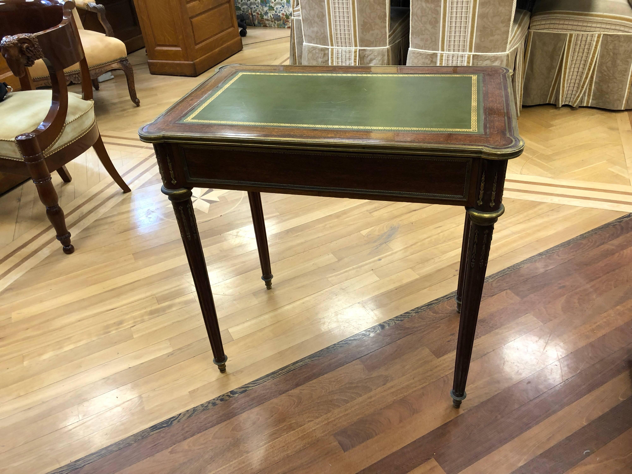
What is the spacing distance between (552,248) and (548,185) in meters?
0.52

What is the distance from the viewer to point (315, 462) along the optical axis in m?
1.19

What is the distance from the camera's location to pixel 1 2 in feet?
6.73

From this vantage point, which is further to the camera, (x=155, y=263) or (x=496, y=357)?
(x=155, y=263)

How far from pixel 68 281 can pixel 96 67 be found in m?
1.84

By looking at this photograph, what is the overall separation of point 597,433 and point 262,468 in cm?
86

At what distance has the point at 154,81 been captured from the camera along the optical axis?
3912 millimetres

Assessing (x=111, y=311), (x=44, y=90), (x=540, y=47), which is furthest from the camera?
(x=540, y=47)

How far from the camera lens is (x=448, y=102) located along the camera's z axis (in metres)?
1.04

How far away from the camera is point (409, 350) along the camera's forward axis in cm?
146

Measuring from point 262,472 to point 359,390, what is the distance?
0.35 m

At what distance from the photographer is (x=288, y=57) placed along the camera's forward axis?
4.29 metres

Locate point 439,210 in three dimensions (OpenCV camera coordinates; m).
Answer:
(0.56, -0.12, 2.12)

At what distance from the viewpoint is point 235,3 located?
18.0 feet

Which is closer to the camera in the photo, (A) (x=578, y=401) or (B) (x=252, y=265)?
(A) (x=578, y=401)

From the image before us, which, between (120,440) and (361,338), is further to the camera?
(361,338)

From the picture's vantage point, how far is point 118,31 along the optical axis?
4441 millimetres

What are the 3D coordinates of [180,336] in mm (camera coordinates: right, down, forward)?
(-455, 336, 1575)

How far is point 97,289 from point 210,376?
2.22ft

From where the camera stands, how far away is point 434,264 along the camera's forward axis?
180 centimetres

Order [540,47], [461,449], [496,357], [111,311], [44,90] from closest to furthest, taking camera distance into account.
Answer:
[461,449] → [496,357] → [111,311] → [44,90] → [540,47]

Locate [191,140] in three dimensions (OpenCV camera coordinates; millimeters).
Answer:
(-257, -199, 969)

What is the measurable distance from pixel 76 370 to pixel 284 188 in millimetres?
985
